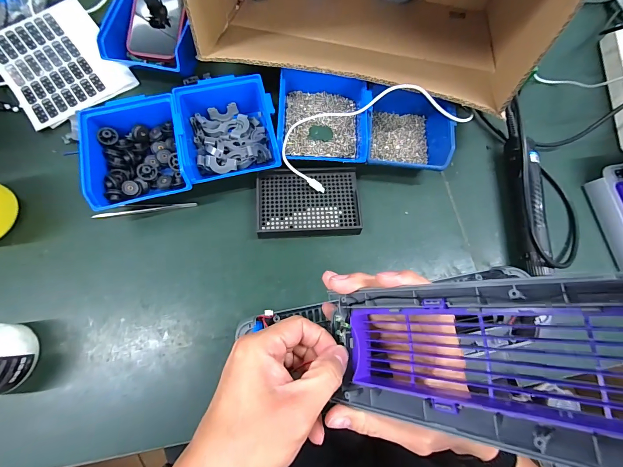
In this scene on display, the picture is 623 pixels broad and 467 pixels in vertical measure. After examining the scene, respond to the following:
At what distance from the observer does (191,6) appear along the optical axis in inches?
14.23

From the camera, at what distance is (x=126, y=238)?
1.339 feet

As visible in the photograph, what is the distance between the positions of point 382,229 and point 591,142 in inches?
15.07

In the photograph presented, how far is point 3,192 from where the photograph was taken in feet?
1.28

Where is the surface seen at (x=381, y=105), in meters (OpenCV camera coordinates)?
(0.106, -0.194, 0.467)

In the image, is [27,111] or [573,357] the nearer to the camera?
[573,357]

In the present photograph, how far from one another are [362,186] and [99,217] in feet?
1.18

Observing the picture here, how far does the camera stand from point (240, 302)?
0.39 metres

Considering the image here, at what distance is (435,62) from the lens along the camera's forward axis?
1.532 ft

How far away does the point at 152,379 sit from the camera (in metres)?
0.35

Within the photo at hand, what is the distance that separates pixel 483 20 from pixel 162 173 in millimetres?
573

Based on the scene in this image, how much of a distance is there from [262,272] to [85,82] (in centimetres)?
40.8

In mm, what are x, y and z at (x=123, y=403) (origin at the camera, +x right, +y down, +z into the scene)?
(-208, 188, 343)

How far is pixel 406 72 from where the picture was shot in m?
0.46

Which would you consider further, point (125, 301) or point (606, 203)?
point (606, 203)

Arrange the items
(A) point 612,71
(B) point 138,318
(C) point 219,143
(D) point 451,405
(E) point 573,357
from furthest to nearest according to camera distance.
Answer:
(A) point 612,71, (C) point 219,143, (B) point 138,318, (D) point 451,405, (E) point 573,357

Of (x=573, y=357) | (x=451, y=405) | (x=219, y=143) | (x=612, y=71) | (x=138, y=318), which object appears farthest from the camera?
(x=612, y=71)

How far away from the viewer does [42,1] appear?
0.51 m

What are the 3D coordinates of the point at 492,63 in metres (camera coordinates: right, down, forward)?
(0.270, -0.254, 0.462)

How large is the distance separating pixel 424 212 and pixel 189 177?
1.026 ft

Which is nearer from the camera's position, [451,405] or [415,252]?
[451,405]

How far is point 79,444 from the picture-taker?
1.102ft

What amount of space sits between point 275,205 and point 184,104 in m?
0.18
